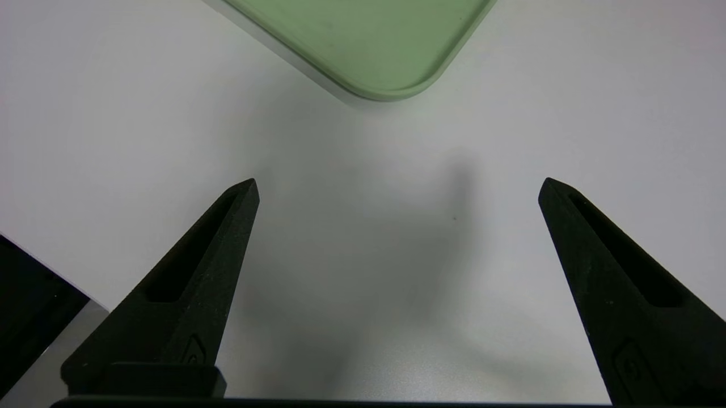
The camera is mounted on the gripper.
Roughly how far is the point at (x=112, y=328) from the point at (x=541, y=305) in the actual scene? 0.177 metres
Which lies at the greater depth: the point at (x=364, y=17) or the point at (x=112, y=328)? The point at (x=364, y=17) is the more distant one.
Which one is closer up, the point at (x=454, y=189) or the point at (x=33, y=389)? That would be the point at (x=454, y=189).
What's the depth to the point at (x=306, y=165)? Roughly 0.177 metres.
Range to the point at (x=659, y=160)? The point at (x=659, y=160) sits about 0.204 metres away.
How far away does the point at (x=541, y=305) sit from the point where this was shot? That's 0.180 metres.
